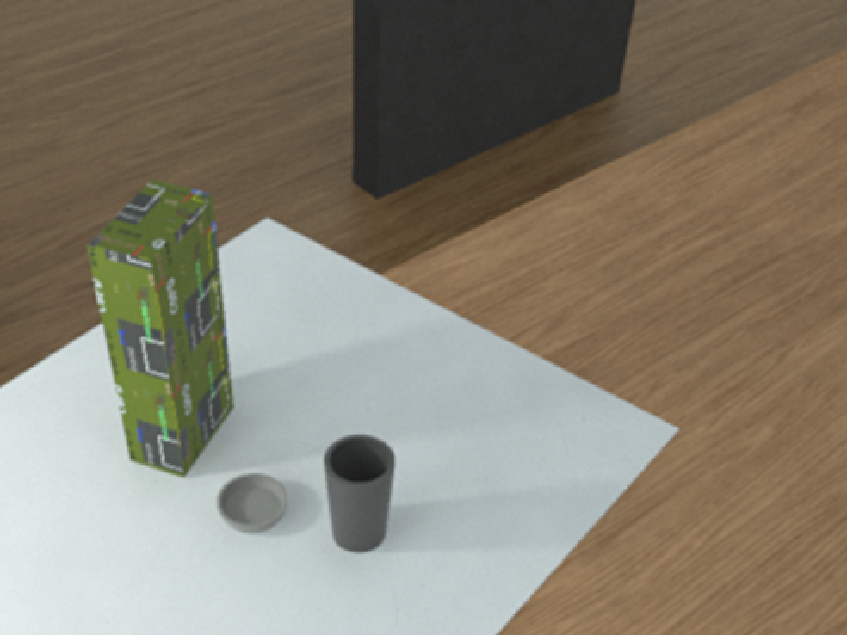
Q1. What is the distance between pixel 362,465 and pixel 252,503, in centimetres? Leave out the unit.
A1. 9.3

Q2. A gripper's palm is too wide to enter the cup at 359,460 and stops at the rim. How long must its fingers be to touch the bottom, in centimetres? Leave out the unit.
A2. 7.3

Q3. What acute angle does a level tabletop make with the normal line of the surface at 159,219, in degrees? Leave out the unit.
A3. 90

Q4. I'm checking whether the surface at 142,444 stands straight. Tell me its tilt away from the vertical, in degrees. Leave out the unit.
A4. 0

